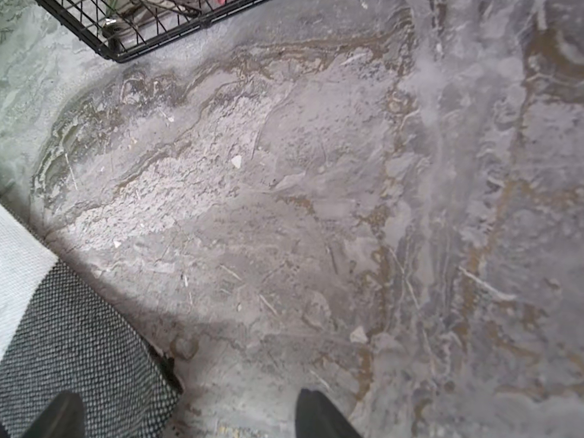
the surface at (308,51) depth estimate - 18.1 cm
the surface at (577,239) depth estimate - 14.9 cm
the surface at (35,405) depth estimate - 15.4 cm
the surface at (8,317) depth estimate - 16.6 cm
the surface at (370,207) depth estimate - 16.3 cm
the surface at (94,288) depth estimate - 18.2 cm
